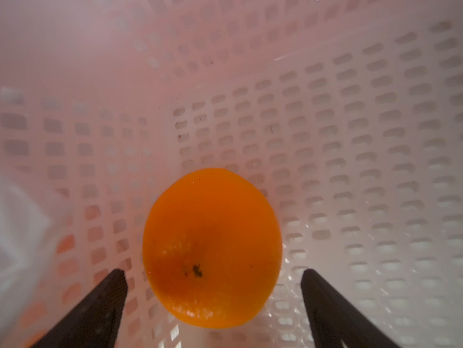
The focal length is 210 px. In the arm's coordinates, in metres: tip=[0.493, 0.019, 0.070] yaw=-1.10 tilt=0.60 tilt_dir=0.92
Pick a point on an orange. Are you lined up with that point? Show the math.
Orange: pixel (211, 235)
Spot straight below the gripper: (213, 281)
Error right in the image ~ -0.001 m
Error up in the image ~ 0.021 m
Image right, in the arm's axes = (cos(yaw), sin(yaw)) = (cos(-1.10), sin(-1.10)) = (0.454, -0.891)
Image up, in the arm's axes = (-sin(yaw), cos(yaw)) = (0.891, 0.454)
Move = error right * image right + error up * image up = -0.001 * (0.454, -0.891) + 0.021 * (0.891, 0.454) = (0.018, 0.010) m
New position = tip + move = (0.493, 0.019) + (0.018, 0.010) = (0.511, 0.029) m
Distance to move = sqrt(0.018**2 + 0.010**2) = 0.021 m
Lined up (within 0.02 m)? 0.021 >= 0.02, so no
